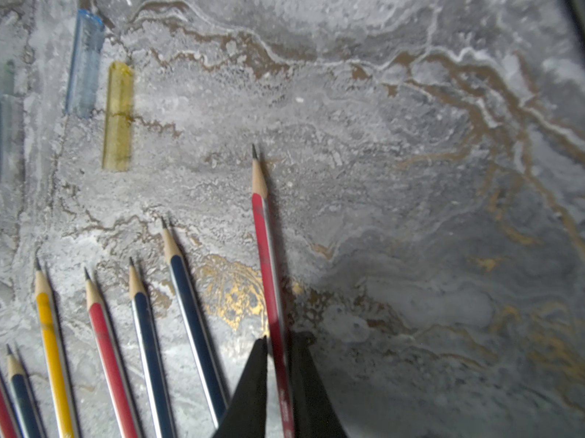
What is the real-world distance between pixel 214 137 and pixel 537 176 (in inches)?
4.56

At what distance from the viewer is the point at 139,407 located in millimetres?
123

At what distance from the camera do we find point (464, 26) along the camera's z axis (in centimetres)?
8.1

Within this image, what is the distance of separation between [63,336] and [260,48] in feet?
0.585

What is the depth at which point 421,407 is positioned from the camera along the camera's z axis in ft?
0.294

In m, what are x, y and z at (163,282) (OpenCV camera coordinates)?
(-0.062, 0.029, 0.117)

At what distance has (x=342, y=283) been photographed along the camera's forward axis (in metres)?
0.095

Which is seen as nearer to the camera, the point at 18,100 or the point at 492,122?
the point at 492,122

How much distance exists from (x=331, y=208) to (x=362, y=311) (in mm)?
38

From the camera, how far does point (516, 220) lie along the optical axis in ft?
0.264

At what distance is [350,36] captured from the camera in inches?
3.57

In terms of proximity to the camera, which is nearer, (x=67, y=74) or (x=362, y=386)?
(x=362, y=386)

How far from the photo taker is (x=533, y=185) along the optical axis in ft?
0.258

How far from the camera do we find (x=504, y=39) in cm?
7.9

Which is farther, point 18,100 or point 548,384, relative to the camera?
point 18,100

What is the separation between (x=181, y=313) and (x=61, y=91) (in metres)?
0.133

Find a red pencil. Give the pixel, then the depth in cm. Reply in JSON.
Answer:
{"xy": [270, 272], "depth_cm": 9.9}

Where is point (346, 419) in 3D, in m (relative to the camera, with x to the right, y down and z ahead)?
(0.021, 0.072, 0.097)
